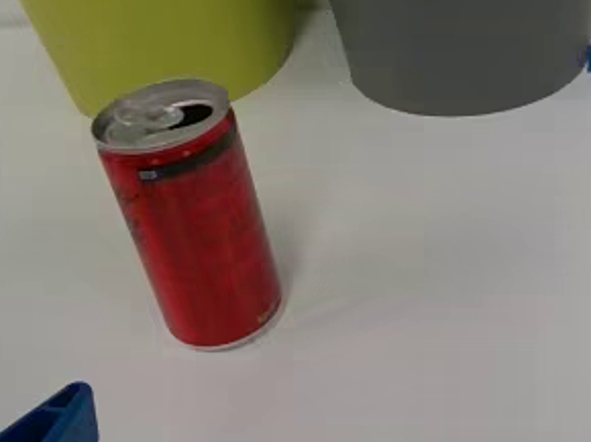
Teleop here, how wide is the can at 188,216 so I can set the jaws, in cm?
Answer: Approximately 4.9 centimeters.
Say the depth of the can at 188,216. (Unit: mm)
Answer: Approximately 295 millimeters.
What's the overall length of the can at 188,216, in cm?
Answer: Approximately 11.0 centimeters.
